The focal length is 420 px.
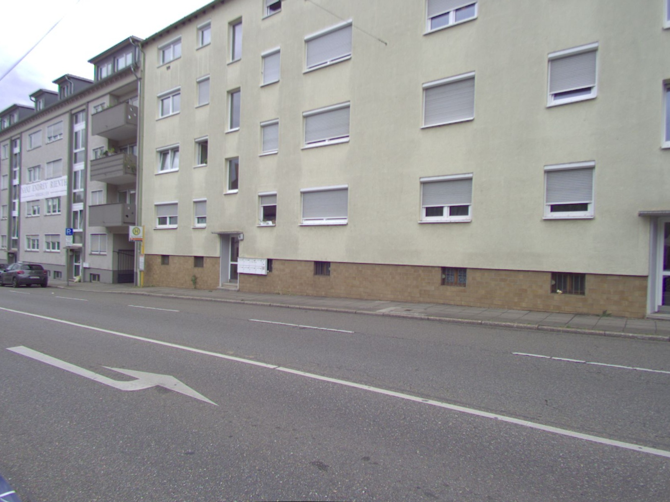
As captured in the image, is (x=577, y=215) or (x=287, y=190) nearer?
(x=577, y=215)

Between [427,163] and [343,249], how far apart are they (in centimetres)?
407

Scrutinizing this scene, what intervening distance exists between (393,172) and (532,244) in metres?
4.70

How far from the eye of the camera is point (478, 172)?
1238cm

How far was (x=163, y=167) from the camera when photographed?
22710 mm

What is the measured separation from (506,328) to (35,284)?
84.8 ft

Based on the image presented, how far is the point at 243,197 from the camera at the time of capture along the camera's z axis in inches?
710

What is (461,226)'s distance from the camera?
12.6m

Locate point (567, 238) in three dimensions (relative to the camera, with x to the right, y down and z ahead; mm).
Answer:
(5903, -322, 11139)

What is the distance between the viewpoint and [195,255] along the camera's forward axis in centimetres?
1985

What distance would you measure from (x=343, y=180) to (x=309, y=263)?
3317 mm

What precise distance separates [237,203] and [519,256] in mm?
11517

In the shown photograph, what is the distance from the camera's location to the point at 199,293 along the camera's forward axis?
18606 millimetres

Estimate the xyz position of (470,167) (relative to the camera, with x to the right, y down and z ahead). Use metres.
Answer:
(3.93, -2.39, 12.53)

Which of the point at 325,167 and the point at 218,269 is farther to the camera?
the point at 218,269

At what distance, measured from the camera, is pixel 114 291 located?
69.6 feet

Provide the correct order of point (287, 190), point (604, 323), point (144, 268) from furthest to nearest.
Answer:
point (144, 268)
point (287, 190)
point (604, 323)

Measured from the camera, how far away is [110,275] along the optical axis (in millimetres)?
24880

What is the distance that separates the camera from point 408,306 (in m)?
12.7

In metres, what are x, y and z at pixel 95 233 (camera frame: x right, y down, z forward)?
(-15.55, -1.09, 26.08)

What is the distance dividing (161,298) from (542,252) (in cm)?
1430

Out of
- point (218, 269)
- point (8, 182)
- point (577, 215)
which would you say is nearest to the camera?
point (577, 215)
